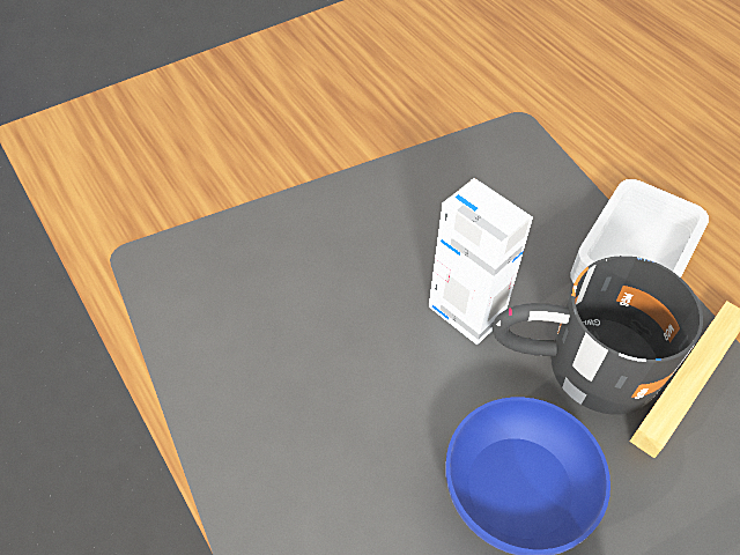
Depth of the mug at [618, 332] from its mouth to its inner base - 6.3 cm
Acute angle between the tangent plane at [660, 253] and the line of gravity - 90 degrees
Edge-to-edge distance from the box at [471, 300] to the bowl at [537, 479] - 5.4 cm
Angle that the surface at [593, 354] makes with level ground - 89 degrees
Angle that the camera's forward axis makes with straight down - 37 degrees
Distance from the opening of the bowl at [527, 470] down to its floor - 2.4 cm
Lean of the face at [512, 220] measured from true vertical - 90 degrees
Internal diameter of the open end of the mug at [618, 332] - 6.9 cm
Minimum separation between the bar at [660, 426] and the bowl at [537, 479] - 3.5 cm
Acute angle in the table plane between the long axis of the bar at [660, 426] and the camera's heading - 40 degrees
